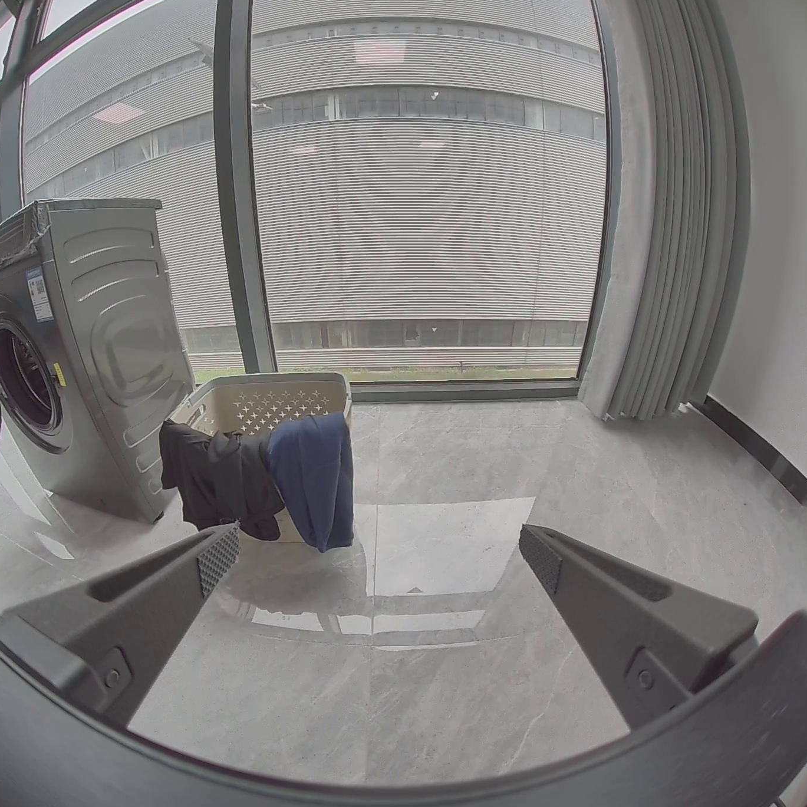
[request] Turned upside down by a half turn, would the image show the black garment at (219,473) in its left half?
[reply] No.
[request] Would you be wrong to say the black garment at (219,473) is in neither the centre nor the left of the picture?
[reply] Yes.
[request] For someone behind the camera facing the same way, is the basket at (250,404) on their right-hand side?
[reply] No.
